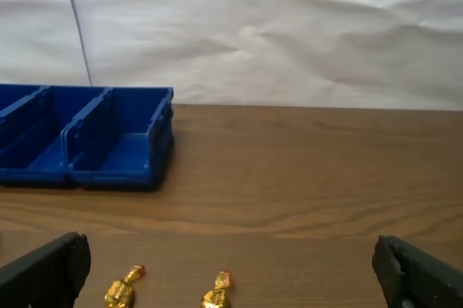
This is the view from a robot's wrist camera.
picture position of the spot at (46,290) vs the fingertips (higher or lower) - lower
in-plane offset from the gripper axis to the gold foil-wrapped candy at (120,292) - 0.098 m left / 0.158 m down
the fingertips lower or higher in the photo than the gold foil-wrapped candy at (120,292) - higher
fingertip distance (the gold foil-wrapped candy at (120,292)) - 0.207 m
